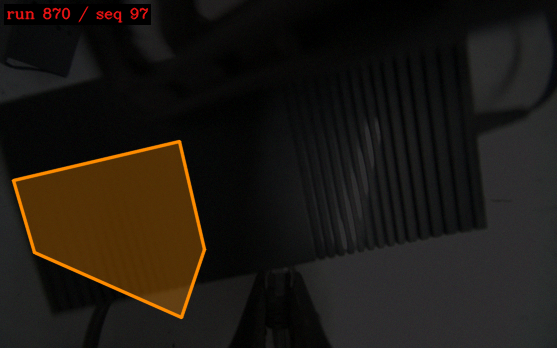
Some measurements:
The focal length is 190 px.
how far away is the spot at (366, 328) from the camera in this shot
9 cm
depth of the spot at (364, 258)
9 cm
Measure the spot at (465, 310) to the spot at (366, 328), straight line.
4 cm
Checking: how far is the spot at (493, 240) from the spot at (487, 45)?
7 cm
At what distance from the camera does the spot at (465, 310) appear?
8 cm
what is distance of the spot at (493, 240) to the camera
8 cm
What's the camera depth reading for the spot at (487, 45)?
7 cm
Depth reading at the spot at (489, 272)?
8 cm
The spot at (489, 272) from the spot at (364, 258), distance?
5 cm
